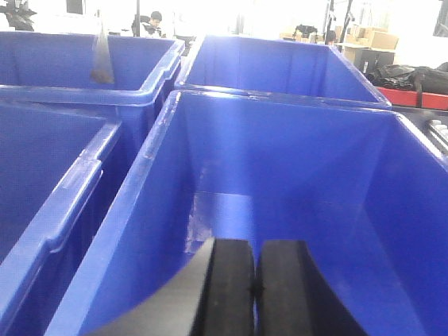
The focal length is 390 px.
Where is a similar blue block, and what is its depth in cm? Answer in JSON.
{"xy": [284, 71], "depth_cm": 100.8}
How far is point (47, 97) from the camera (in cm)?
47.5
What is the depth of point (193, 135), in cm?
61.0
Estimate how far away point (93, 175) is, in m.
0.36
